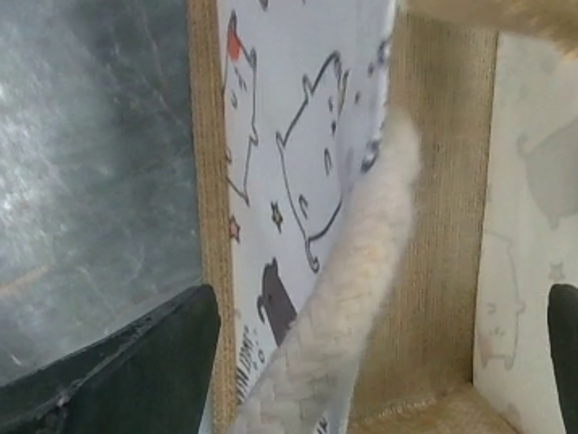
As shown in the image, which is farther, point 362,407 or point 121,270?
point 362,407

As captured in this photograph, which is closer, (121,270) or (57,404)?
(57,404)

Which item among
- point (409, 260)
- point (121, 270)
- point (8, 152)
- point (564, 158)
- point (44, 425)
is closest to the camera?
point (44, 425)

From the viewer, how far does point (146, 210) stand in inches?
9.92

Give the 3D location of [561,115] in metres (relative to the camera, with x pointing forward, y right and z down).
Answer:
(0.216, 0.098, -0.037)

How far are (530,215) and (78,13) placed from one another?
181mm

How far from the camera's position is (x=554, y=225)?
225mm

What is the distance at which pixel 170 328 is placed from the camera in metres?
0.12

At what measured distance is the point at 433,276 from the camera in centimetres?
28.8

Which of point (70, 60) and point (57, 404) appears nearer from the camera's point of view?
point (57, 404)

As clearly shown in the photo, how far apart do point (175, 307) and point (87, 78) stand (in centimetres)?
12.9

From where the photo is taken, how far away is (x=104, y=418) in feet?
0.31

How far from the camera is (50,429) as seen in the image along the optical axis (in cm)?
8.2

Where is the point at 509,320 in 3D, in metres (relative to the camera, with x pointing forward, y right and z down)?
(0.263, 0.095, 0.045)

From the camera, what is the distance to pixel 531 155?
0.781ft

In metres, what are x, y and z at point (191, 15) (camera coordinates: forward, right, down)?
(0.233, -0.034, -0.072)

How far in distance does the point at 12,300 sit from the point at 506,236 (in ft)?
0.65

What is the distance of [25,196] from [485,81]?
0.19m

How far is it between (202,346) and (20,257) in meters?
0.13

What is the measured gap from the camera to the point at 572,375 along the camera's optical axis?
121 mm

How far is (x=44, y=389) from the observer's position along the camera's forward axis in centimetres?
9.4

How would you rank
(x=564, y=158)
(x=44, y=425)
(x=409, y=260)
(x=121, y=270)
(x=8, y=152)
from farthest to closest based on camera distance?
(x=409, y=260) → (x=121, y=270) → (x=8, y=152) → (x=564, y=158) → (x=44, y=425)
